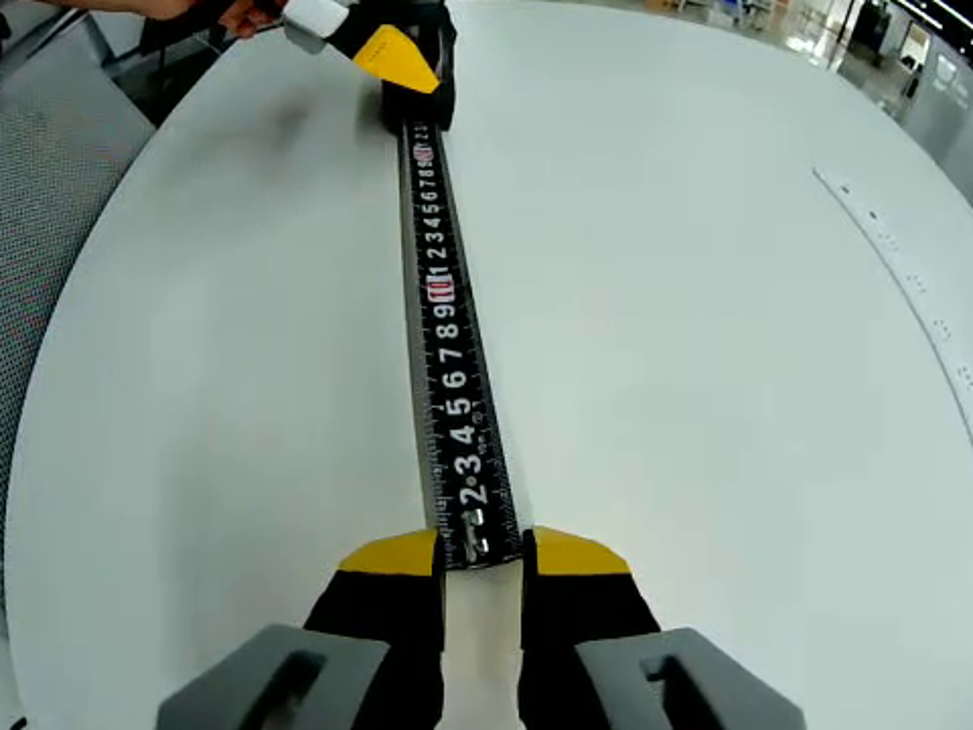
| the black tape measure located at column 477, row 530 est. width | 2.5 cm |
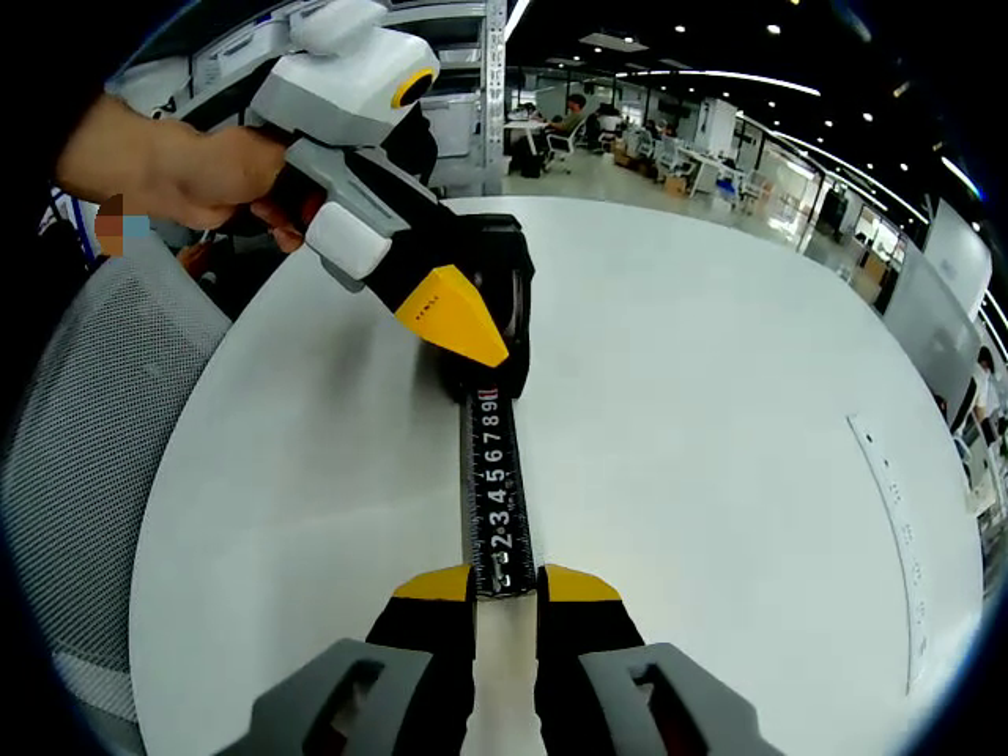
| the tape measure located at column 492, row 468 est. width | 2.3 cm |
